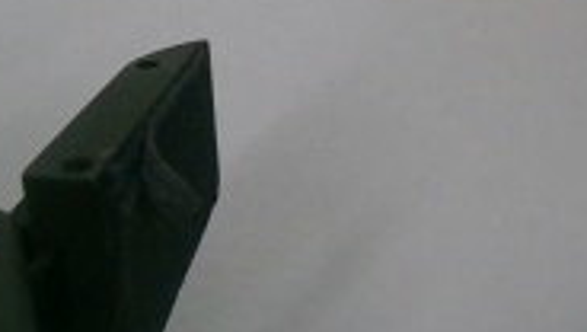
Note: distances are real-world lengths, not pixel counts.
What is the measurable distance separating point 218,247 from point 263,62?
2.22 inches

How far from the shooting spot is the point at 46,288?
74mm

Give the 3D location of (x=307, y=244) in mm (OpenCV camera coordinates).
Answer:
(4, 19, 177)

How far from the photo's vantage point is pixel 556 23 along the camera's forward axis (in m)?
0.227

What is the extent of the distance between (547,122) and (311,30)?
7.8cm

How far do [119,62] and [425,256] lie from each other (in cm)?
9.6

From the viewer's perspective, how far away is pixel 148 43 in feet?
0.641

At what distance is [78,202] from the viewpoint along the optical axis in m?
0.072

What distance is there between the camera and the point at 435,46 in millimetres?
213

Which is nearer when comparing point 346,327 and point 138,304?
point 138,304

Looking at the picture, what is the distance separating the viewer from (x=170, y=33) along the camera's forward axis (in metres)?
0.198

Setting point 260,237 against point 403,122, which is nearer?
point 260,237

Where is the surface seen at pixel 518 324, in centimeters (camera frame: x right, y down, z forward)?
(5.8, 4.0, 17.7)

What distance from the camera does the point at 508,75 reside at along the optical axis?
0.213m

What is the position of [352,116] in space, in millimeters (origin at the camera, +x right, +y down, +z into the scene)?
(17, -14, 196)

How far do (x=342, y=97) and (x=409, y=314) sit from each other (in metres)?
0.063

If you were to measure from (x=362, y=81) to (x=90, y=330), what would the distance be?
0.137 meters

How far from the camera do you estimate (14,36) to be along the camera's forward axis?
189 millimetres

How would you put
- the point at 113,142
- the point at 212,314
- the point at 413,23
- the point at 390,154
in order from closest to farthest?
the point at 113,142 < the point at 212,314 < the point at 390,154 < the point at 413,23

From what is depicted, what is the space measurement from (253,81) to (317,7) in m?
0.035

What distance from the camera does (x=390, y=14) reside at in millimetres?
216

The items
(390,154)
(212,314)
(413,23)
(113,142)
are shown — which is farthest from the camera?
(413,23)
